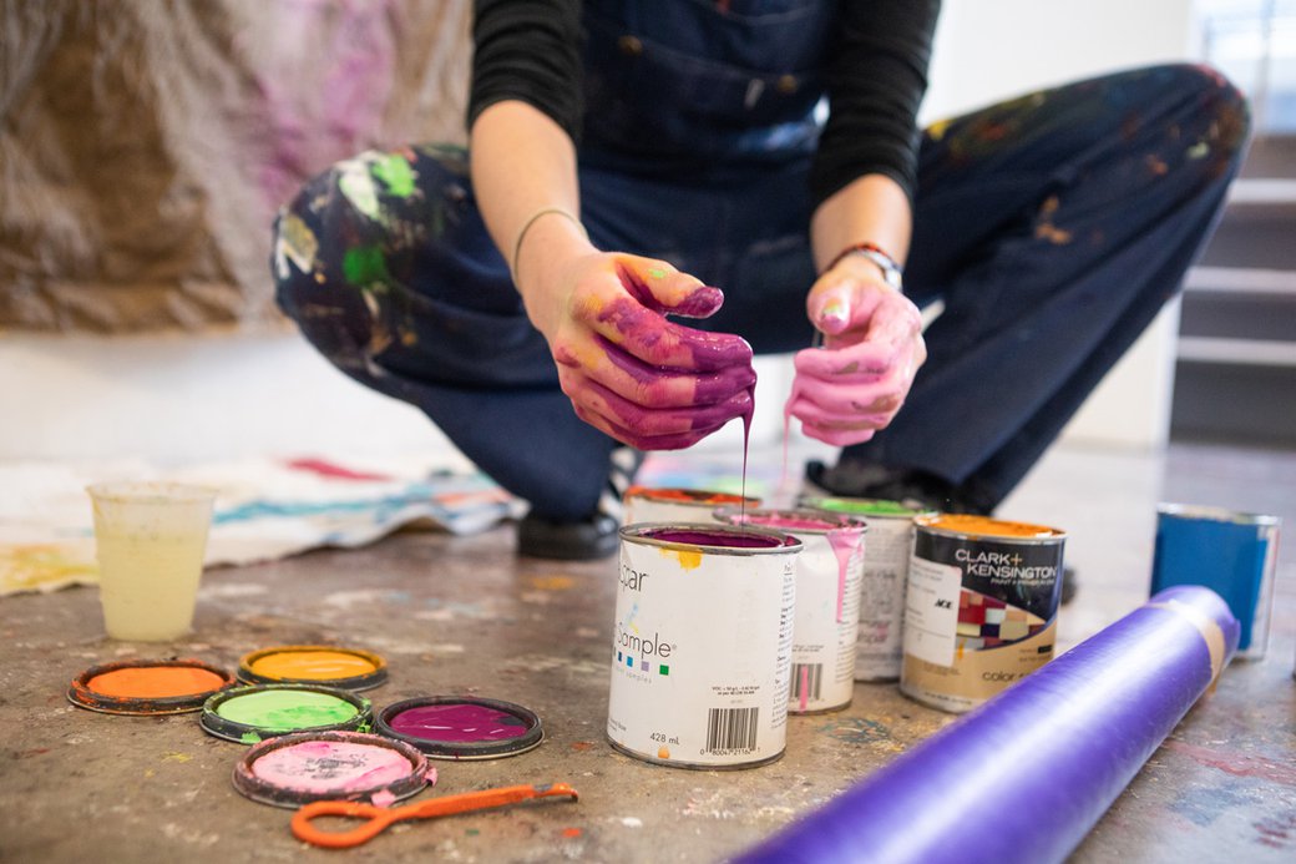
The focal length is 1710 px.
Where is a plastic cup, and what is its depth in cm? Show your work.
Pixel: (150, 555)
Opposite edges: (145, 641), (153, 483)
Apparent size = √((153 − 145)² + (641 − 483)²) = 158 px
Physical size ≈ 8.6 cm
Distance = focal length × physical size ÷ apparent size = 1710 × 8.6 ÷ 158 = 93.1 cm
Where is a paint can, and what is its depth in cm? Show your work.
Pixel: (702, 645)
Opposite edges: (693, 767), (712, 525)
Apparent size = √((712 − 693)² + (767 − 525)²) = 243 px
Physical size ≈ 10.8 cm
Distance = focal length × physical size ÷ apparent size = 1710 × 10.8 ÷ 243 = 76.0 cm
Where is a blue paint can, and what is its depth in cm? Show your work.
Pixel: (1221, 562)
Opposite edges: (1164, 504), (1269, 615)
Apparent size = √((1269 − 1164)² + (615 − 504)²) = 153 px
Physical size ≈ 9.2 cm
Distance = focal length × physical size ÷ apparent size = 1710 × 9.2 ÷ 153 = 102.8 cm
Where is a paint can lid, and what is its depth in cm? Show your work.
Pixel: (332, 769)
Opposite edges: (233, 772), (433, 769)
Apparent size = √((433 − 233)² + (772 − 769)²) = 200 px
Physical size ≈ 8.6 cm
Distance = focal length × physical size ÷ apparent size = 1710 × 8.6 ÷ 200 = 73.5 cm
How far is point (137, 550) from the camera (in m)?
0.93
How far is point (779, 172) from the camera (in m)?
1.29
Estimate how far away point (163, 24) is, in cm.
151.6
